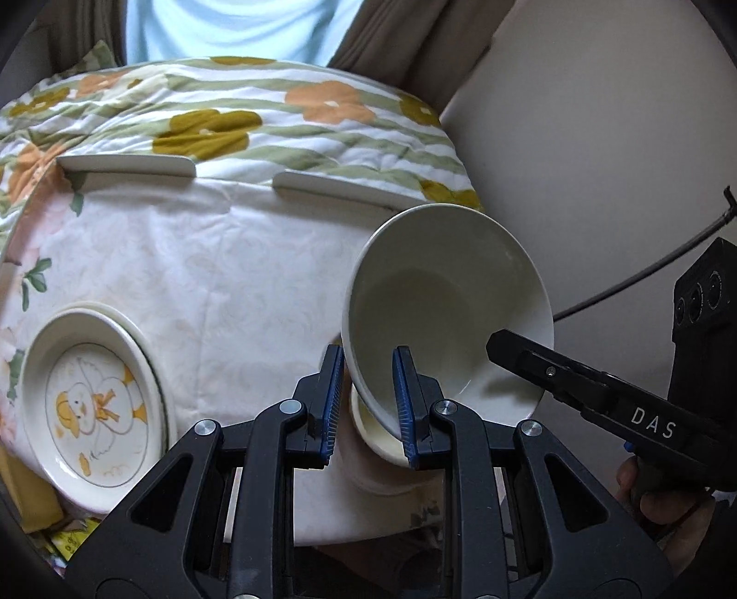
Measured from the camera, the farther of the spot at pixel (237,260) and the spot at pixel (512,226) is the spot at pixel (512,226).
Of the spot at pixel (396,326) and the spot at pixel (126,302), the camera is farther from the spot at pixel (126,302).
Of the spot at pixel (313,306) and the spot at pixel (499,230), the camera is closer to the spot at pixel (499,230).
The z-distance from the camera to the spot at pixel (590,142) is 20.1 in.
